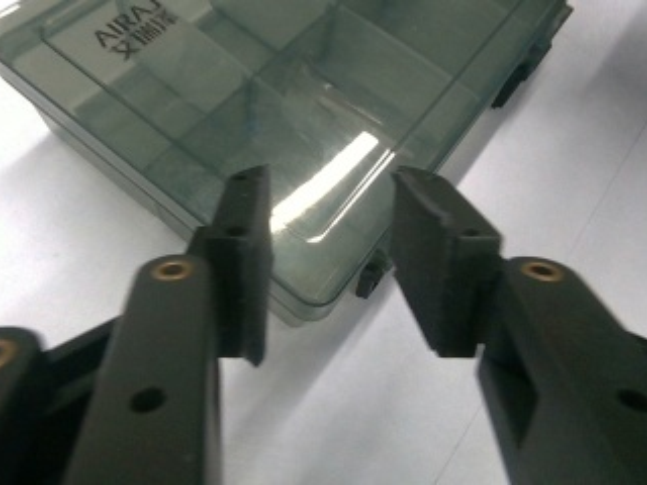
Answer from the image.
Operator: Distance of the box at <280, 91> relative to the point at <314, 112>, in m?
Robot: 0.013 meters
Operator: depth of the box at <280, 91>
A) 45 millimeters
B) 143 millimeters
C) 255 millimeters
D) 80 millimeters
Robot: B
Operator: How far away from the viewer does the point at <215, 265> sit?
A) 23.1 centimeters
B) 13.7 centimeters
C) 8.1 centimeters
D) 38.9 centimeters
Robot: C
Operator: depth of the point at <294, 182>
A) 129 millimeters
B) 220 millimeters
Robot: A
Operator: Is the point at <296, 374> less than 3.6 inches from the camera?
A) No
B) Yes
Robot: A
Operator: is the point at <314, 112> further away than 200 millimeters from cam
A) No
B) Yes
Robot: A
